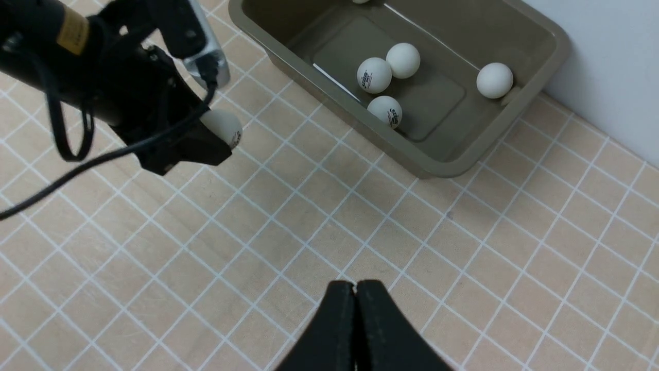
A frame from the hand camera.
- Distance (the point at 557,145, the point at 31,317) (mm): 581
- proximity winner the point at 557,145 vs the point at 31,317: point at 31,317
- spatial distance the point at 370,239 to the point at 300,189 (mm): 94
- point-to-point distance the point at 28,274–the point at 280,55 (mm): 330
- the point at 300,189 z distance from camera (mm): 508
